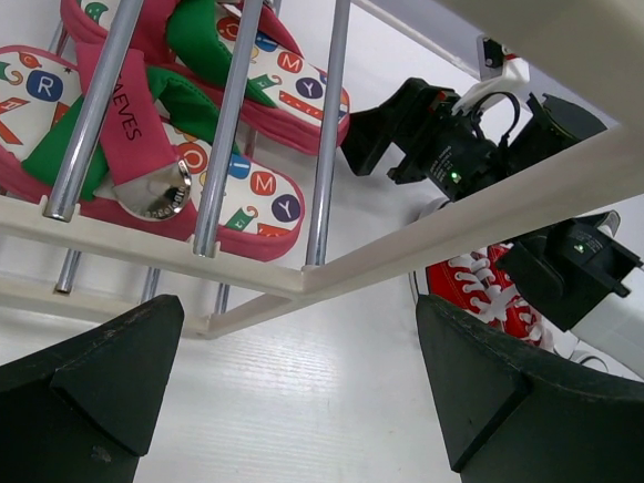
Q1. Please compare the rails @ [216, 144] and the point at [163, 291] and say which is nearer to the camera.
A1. the rails @ [216, 144]

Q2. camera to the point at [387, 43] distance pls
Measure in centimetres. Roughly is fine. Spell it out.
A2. sixty centimetres

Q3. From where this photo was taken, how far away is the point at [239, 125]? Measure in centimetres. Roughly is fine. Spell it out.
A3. forty-three centimetres

